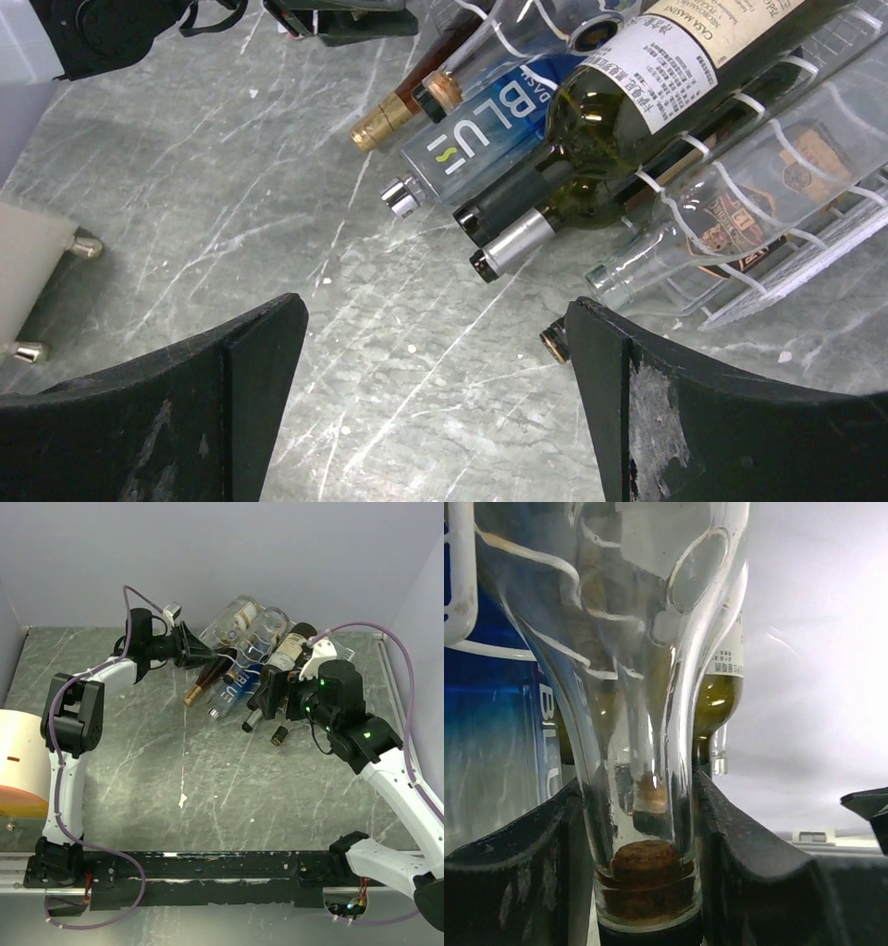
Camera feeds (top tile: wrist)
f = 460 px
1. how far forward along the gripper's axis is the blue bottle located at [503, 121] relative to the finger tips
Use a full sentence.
The remaining forward travel before the fingers are even with the blue bottle located at [503, 121] is 23.8cm.
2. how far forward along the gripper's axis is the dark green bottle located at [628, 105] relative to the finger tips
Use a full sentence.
The remaining forward travel before the fingers are even with the dark green bottle located at [628, 105] is 13.9cm.
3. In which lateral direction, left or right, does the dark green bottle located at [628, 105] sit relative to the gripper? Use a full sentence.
Measured against the claw, the dark green bottle located at [628, 105] lies right.
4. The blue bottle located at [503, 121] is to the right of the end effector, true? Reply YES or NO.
YES
